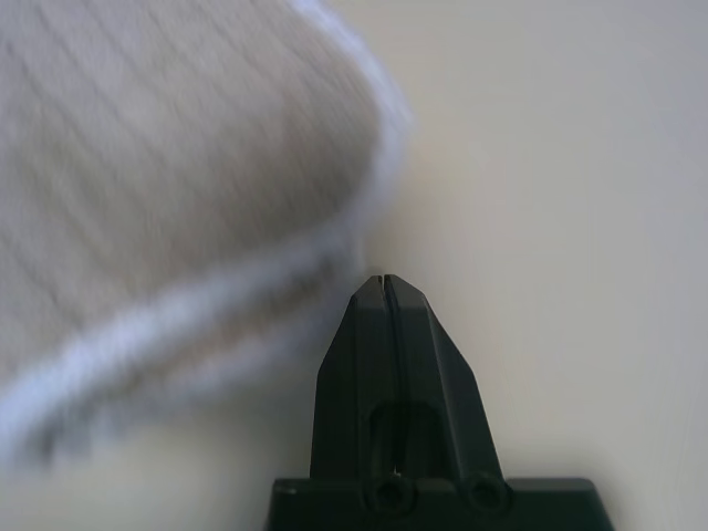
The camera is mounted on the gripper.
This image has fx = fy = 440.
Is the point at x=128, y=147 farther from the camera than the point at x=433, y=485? Yes
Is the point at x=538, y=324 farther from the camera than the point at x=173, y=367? Yes
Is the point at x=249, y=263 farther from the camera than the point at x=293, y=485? Yes
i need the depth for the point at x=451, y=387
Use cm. 8.4cm
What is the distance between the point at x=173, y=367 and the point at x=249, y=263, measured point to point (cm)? 3.4cm
